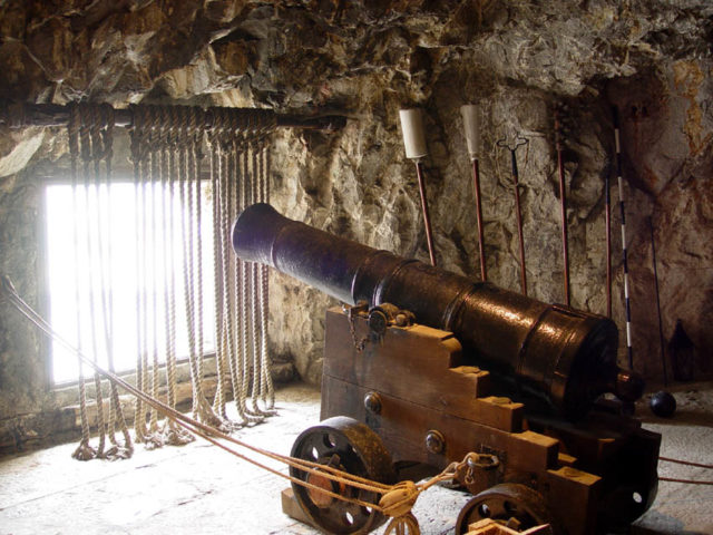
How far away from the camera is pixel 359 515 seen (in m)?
3.27

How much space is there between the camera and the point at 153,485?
4039 mm

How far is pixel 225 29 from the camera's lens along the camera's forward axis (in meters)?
4.29

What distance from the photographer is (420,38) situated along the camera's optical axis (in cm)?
473

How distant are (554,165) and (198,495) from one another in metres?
2.99

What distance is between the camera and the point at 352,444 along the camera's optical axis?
3209mm

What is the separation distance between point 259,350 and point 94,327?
129cm

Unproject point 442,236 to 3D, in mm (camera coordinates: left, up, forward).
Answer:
(-593, 210, 5387)

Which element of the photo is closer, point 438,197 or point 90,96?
point 90,96

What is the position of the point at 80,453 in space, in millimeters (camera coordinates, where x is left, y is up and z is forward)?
(1562, -1050, 4445)

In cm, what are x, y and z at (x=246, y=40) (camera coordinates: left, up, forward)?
(67, 138, 479)

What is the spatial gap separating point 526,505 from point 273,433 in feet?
7.59

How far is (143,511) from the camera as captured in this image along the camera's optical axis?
147 inches

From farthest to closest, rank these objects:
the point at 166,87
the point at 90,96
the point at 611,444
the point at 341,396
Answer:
the point at 166,87 > the point at 90,96 > the point at 341,396 > the point at 611,444

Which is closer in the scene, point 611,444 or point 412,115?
point 611,444

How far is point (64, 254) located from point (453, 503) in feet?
9.53

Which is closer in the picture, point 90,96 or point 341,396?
point 341,396

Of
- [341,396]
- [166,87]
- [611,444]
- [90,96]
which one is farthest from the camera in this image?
[166,87]

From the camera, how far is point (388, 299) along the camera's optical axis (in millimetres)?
3480

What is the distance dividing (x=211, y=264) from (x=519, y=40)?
266cm

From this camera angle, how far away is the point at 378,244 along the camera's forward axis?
17.6 ft

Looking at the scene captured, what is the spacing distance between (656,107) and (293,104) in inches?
92.0

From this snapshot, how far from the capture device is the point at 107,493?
3.96 metres
